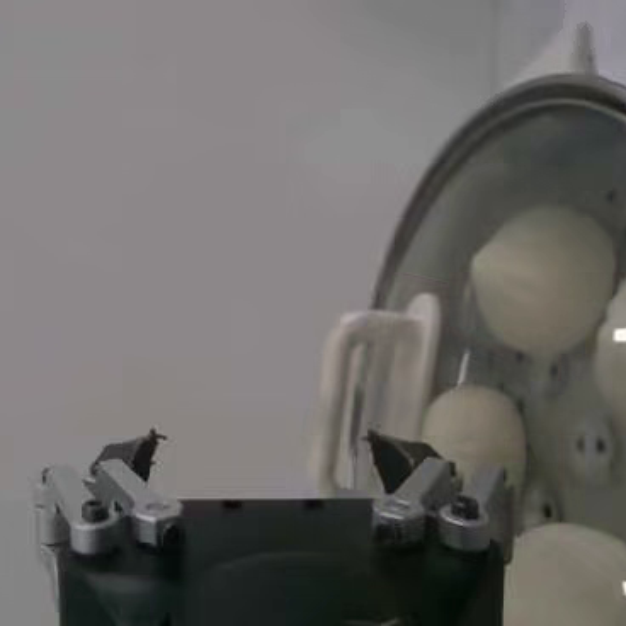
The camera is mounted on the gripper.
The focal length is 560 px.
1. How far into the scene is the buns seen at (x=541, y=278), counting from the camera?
About 0.264 meters from the camera.
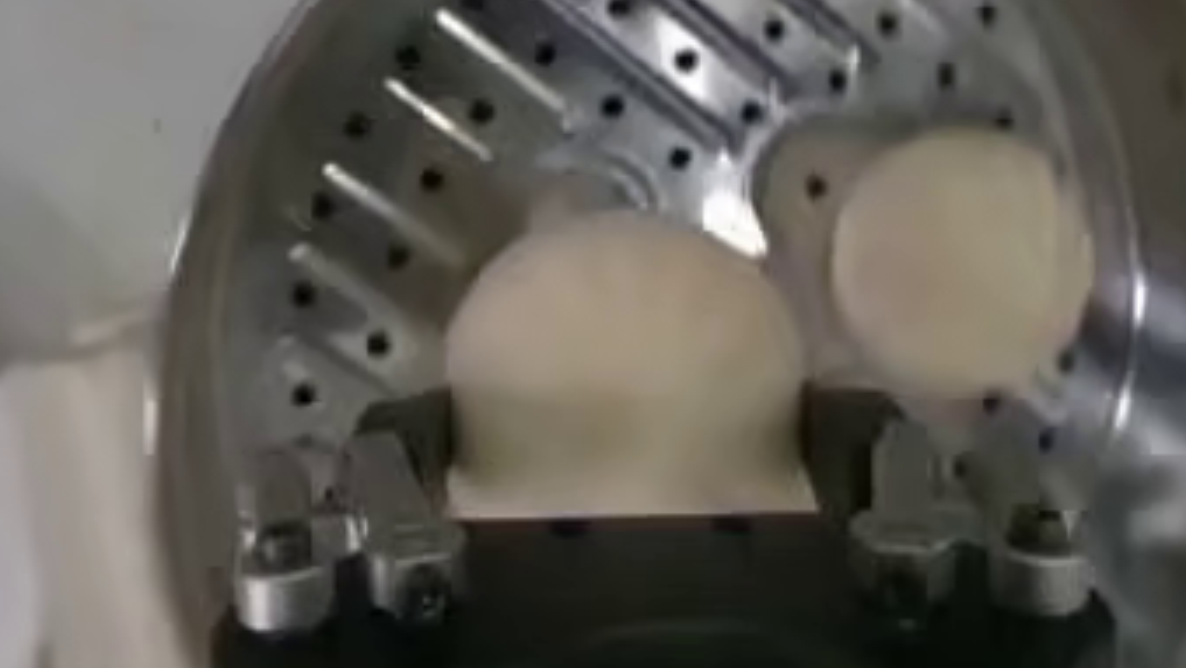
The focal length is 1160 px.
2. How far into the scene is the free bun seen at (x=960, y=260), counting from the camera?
About 0.309 meters from the camera.
